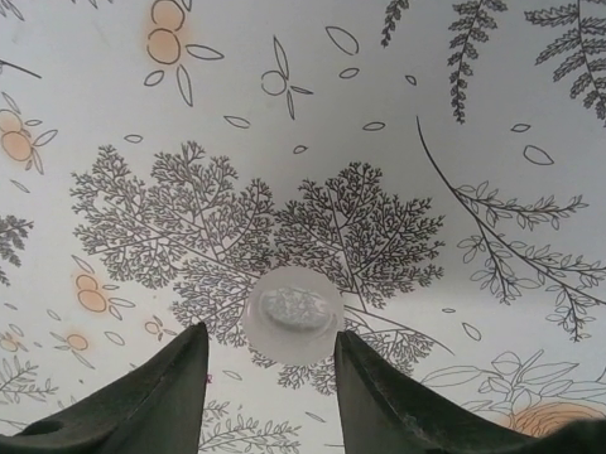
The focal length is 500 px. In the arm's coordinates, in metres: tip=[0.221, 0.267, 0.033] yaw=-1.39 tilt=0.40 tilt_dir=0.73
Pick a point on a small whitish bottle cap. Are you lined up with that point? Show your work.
Small whitish bottle cap: at (294, 307)
Where the gripper would land: (285, 299)
Error right in the picture ≈ 0.004 m
Error up in the picture ≈ -0.003 m
Picture right, in the arm's axes = (cos(yaw), sin(yaw)) = (cos(-1.39), sin(-1.39)) = (0.180, -0.984)
Picture up, in the arm's axes = (-sin(yaw), cos(yaw)) = (0.984, 0.180)
Move = error right × picture right + error up × picture up = 0.004 × (0.180, -0.984) + (-0.003) × (0.984, 0.180) = (-0.002, -0.004) m
New position = tip + move = (0.221, 0.267) + (-0.002, -0.004) = (0.219, 0.263) m
Length of the move = √((-0.002)² + (-0.004)²) = 0.004 m
Lined up (within 0.02 m)? 0.004 < 0.02, so yes
